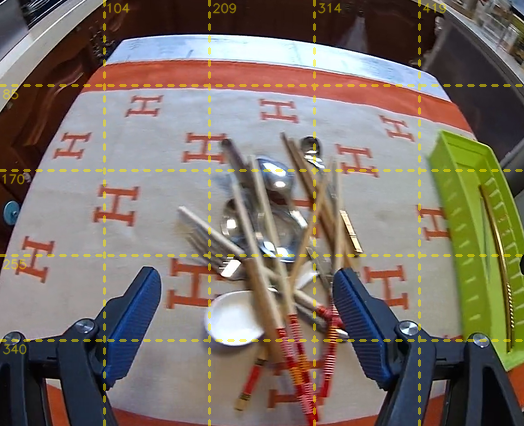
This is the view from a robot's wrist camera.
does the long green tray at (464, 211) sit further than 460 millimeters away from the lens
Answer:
no
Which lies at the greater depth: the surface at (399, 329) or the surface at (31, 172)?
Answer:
surface at (31, 172)
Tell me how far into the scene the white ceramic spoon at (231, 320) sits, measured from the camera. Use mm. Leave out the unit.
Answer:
193
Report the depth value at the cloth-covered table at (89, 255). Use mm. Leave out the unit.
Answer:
216
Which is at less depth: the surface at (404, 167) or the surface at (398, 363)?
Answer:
surface at (398, 363)
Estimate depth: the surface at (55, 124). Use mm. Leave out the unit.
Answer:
378
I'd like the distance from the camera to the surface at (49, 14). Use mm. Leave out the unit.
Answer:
303
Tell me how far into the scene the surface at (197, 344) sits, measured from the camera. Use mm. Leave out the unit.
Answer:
195
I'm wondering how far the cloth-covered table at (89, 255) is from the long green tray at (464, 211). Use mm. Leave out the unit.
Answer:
387
